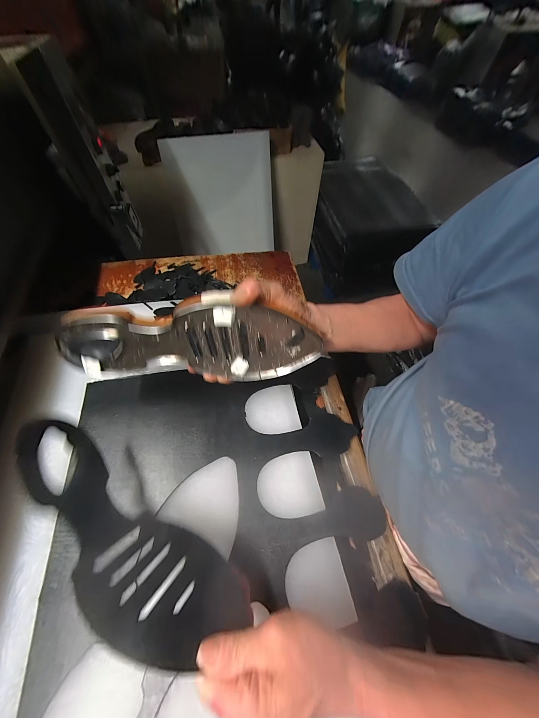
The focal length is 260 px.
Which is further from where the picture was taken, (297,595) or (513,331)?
(297,595)

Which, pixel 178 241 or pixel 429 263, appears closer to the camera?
pixel 429 263

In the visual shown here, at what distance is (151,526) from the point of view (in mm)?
270

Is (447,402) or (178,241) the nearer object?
(447,402)

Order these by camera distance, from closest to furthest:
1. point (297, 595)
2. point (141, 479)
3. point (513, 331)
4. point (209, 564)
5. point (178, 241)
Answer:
1. point (513, 331)
2. point (209, 564)
3. point (297, 595)
4. point (141, 479)
5. point (178, 241)

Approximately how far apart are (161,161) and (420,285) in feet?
4.980

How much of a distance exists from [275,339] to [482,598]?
341 millimetres

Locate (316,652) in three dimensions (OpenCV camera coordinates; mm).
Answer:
(36, 226, 200)

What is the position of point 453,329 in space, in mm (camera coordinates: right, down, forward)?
(173, -28, 244)

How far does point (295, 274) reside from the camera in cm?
62.0

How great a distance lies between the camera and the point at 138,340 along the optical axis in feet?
0.944

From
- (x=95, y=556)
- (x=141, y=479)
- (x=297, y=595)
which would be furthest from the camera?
(x=141, y=479)

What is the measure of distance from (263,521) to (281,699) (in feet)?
0.472

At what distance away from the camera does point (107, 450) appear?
356 millimetres

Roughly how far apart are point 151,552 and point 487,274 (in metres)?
0.394

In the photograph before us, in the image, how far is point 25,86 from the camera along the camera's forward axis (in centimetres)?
45.2

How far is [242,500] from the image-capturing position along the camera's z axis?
32.8cm

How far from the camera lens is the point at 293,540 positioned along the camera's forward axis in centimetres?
31.0

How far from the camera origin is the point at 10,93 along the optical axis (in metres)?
0.451

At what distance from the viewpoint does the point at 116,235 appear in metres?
0.683

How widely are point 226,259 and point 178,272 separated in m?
0.121

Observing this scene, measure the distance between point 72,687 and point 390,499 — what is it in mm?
384

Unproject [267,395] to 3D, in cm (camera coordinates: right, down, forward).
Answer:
(-0.4, 5.8, 40.9)
